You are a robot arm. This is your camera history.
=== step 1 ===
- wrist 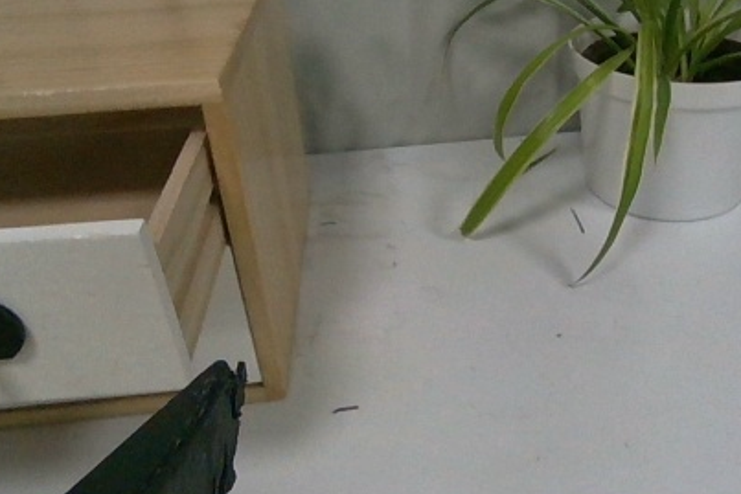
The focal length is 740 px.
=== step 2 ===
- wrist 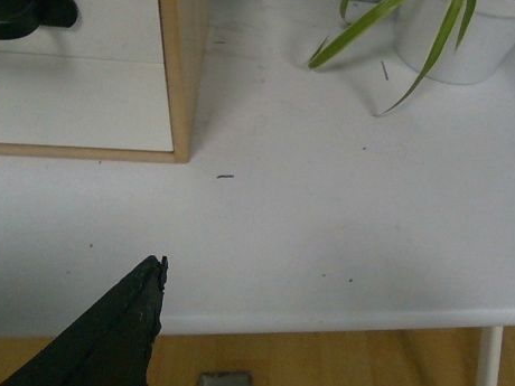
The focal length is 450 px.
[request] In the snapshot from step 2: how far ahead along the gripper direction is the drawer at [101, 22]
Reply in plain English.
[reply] 24.1 cm.
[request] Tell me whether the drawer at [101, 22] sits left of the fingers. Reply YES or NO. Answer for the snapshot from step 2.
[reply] YES
